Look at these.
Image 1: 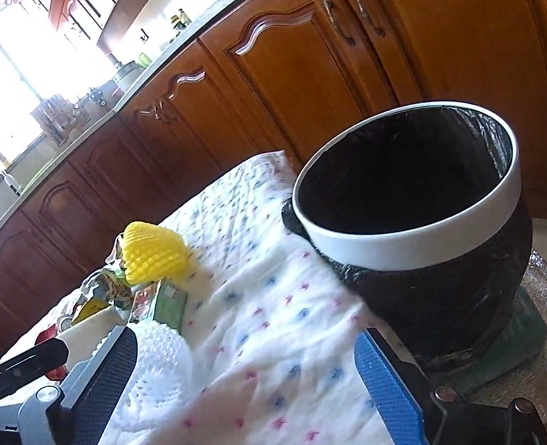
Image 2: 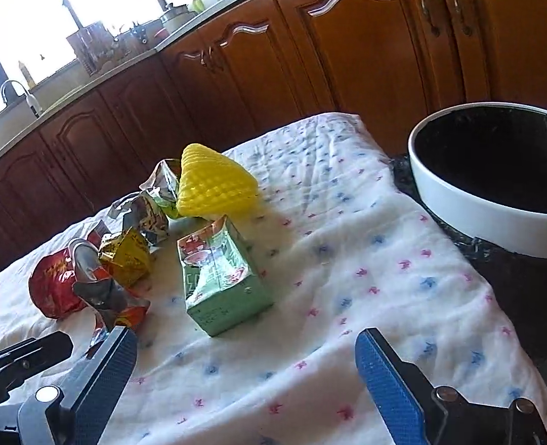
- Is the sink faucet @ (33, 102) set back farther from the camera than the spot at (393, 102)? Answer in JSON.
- {"value": true}
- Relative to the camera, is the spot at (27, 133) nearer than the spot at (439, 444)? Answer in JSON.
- {"value": false}
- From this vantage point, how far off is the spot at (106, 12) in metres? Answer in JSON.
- {"value_m": 1.47}
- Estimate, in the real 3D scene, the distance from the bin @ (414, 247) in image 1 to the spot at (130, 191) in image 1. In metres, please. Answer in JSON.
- {"value_m": 1.51}
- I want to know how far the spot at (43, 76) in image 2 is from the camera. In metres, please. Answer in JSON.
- {"value_m": 1.33}
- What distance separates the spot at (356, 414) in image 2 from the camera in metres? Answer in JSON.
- {"value_m": 0.12}
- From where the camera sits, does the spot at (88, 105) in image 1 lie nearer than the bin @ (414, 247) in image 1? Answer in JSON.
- {"value": false}
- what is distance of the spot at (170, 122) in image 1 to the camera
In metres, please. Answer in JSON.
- {"value_m": 1.15}
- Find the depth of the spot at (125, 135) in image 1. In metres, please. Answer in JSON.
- {"value_m": 1.39}
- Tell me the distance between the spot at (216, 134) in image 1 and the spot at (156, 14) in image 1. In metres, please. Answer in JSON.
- {"value_m": 1.03}
